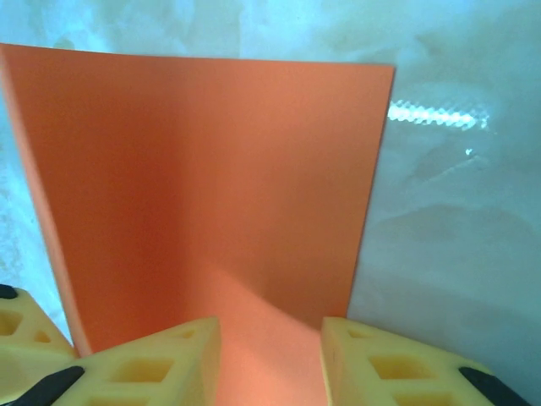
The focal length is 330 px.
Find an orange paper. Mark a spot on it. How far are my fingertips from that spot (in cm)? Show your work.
Where the fingertips would meet: at (273, 332), depth ≈ 9.3 cm
Orange paper: at (199, 186), depth ≈ 10.6 cm
Forward = object depth − fingertip depth = 10.6 − 9.3 = 1.3 cm
Right of the fingertips ≈ -2.3 cm
Down from the fingertips ≈ -4.2 cm
Total distance = √(forward² + right² + down²) = √(1.3² + (-2.3)² + (-4.2)²) = 5.0 cm
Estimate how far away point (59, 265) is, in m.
0.099
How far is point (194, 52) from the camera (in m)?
0.100
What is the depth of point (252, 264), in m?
0.102
